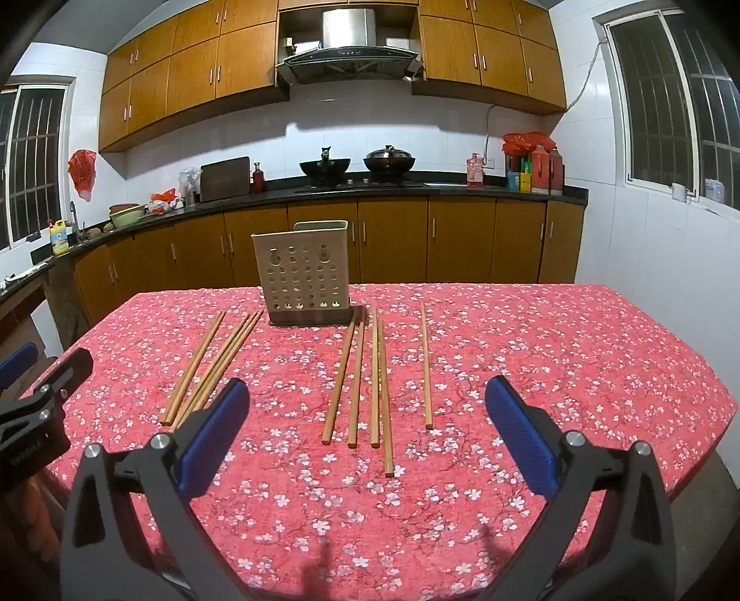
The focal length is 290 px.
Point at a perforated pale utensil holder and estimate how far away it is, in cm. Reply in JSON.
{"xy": [304, 272], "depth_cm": 38.7}
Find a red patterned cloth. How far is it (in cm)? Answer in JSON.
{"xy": [301, 516], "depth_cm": 15.9}
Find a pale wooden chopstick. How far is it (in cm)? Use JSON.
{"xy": [360, 318], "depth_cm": 43.5}
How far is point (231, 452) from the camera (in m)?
0.208
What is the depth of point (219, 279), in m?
1.552
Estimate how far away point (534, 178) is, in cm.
160.8
